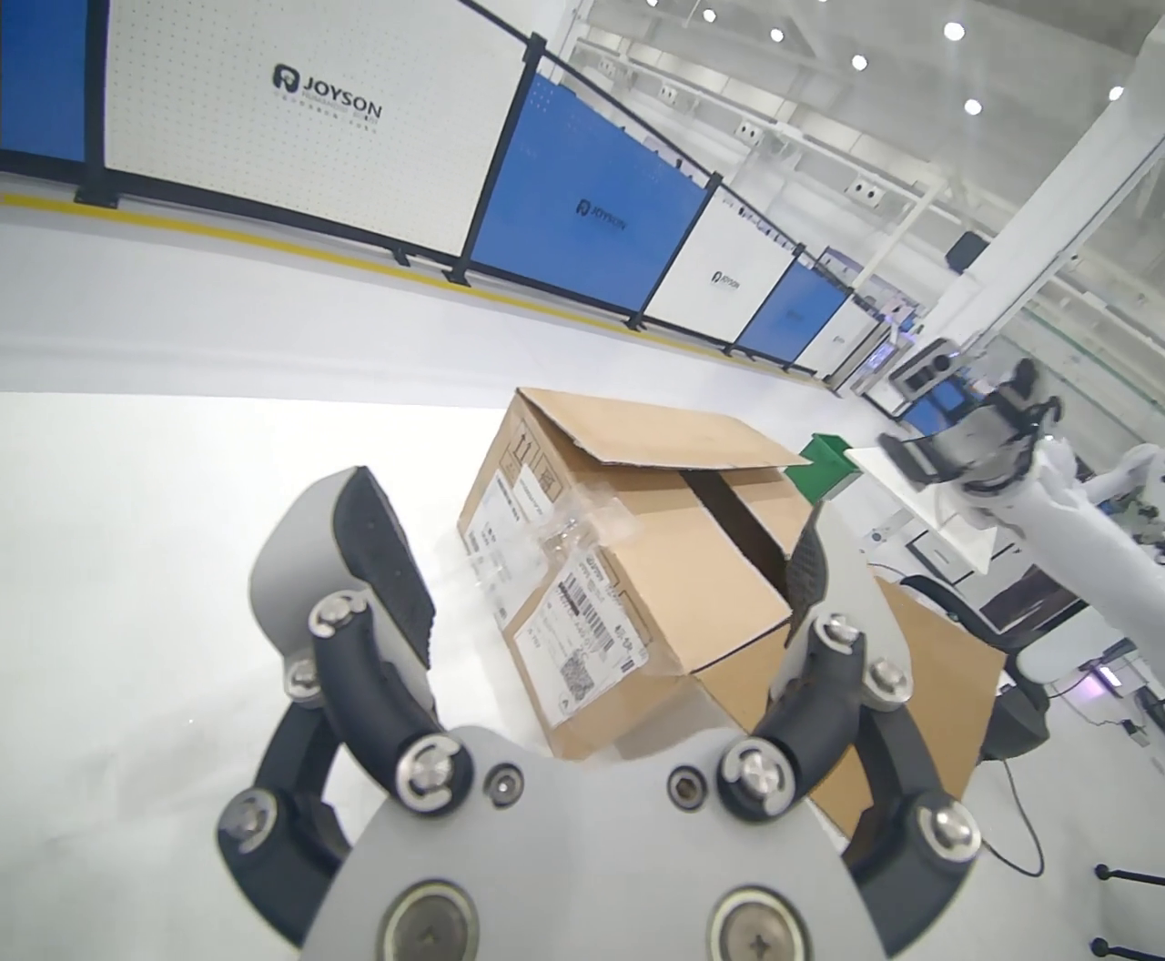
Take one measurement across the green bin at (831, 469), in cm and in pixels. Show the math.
True size ≈ 23.6 cm
Edge pixels: (806, 446), (840, 486)
Apparent size = √((840 - 806)² + (486 - 446)²) = 52 px
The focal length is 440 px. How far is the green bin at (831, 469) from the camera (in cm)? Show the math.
Depth = focal length · true size / apparent size = 440 · 23.6 / 52 = 199.7 cm
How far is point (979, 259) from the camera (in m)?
4.615
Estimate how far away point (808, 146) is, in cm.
531.6
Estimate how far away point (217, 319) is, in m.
1.365
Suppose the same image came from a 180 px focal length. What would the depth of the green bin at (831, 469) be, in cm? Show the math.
Depth = focal length · true size / apparent size = 180 · 23.6 / 52 = 81.7 cm
